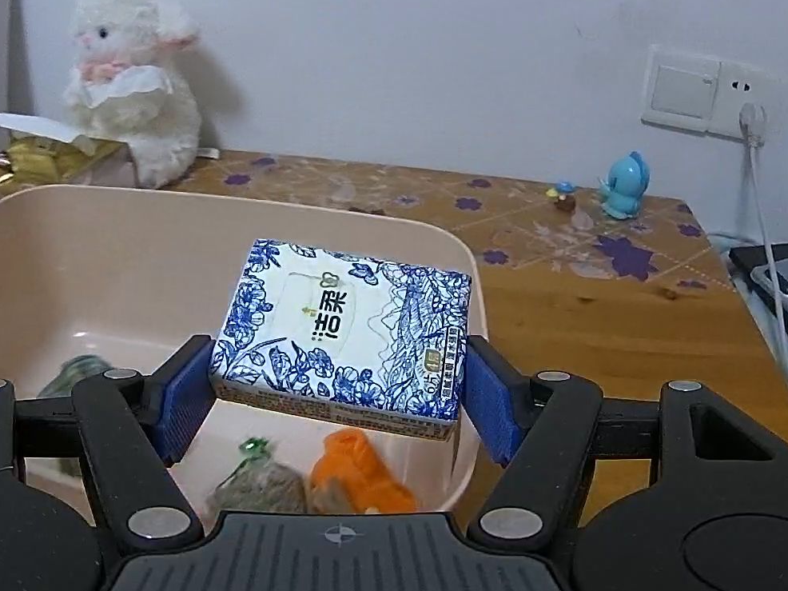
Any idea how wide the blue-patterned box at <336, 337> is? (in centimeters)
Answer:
roughly 5.5 cm
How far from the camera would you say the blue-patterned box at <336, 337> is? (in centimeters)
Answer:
It's 13.3 cm away.
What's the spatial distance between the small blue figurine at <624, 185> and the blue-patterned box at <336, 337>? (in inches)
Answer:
21.1 in or so.
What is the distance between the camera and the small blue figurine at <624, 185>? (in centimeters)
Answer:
57.6 cm or so.
